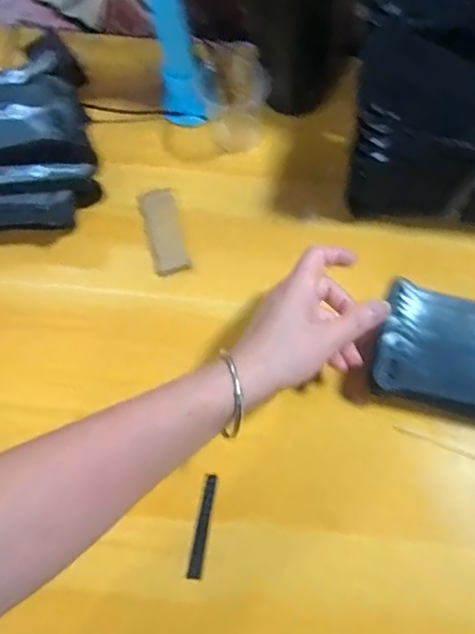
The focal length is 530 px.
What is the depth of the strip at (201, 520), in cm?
37.5
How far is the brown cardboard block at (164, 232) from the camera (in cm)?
46.4
